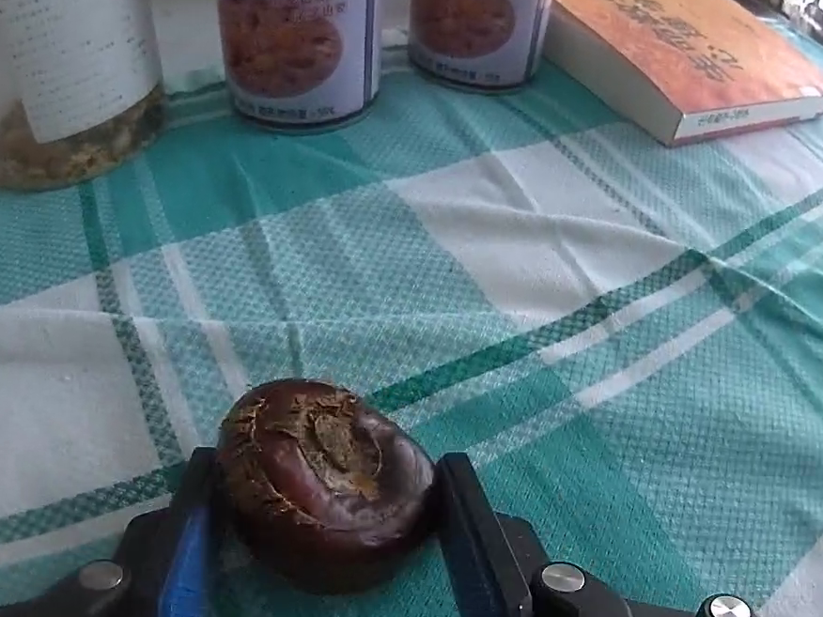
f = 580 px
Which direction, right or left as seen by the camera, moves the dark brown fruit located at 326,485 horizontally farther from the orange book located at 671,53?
Left

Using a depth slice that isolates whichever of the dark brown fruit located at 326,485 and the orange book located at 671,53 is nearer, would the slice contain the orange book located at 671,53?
No

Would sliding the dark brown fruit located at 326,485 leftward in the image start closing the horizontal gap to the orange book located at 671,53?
No

